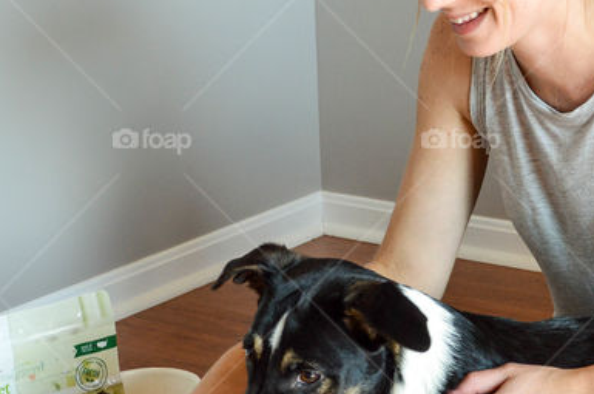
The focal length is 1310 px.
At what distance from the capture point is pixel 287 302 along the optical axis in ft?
5.01

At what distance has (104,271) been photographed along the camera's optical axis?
2872mm

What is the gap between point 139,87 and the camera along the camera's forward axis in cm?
287

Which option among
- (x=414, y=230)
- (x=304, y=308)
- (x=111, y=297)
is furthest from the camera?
(x=111, y=297)

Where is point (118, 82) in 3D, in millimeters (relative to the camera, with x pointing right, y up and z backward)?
(-377, 243, -2820)

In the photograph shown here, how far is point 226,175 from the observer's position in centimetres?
312

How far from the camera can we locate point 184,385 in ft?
7.74

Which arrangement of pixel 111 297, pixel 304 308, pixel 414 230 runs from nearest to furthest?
pixel 304 308
pixel 414 230
pixel 111 297

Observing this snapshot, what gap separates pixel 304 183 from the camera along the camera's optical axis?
11.1 feet

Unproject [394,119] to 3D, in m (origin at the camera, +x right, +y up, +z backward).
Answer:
(0.24, 0.19, -3.24)

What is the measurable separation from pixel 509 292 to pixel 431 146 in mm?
1116

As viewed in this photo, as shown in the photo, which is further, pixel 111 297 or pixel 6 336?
pixel 111 297

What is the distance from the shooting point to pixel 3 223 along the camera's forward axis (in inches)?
105

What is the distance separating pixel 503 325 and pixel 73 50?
139cm

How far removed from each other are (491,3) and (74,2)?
1.34 m

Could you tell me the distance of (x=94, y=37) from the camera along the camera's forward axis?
9.03 feet

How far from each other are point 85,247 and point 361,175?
82 cm

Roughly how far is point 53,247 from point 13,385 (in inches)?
34.6

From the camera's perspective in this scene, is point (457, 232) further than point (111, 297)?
No

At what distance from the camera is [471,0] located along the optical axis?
157cm

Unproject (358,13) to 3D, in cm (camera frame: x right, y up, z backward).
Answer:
(15, 46, -324)

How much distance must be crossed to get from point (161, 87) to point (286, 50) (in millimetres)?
454

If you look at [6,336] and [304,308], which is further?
[6,336]
